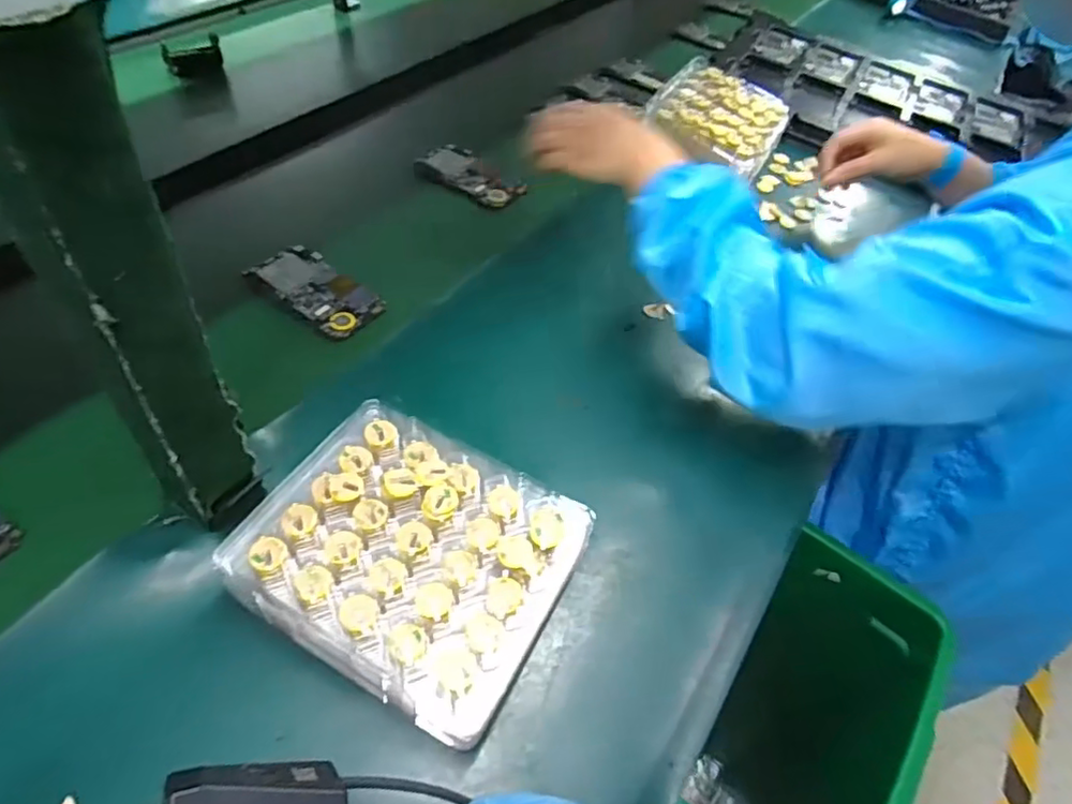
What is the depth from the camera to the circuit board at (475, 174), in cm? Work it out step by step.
Edges: (425, 154), (517, 198)
Physical size across the line of sight: about 12.0 cm
Apparent size = sqrt((517 - 425)^2 + (198 - 154)^2) = 102 px
Focal length: about 650 px
Distance from the camera = focal length * physical size / apparent size = 650 * 12.0 / 102 = 76.5 cm
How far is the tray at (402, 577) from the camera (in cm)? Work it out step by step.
Edges: (268, 493), (534, 646)
Physical size across the line of sight: about 18.0 cm
Apparent size = sqrt((534 - 268)^2 + (646 - 493)^2) = 307 px
Distance from the camera = focal length * physical size / apparent size = 650 * 18.0 / 307 = 38.1 cm
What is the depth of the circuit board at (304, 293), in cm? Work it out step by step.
Edges: (266, 258), (366, 325)
Physical size across the line of sight: about 11.3 cm
Apparent size = sqrt((366 - 266)^2 + (325 - 258)^2) = 120 px
Distance from the camera = focal length * physical size / apparent size = 650 * 11.3 / 120 = 61.2 cm
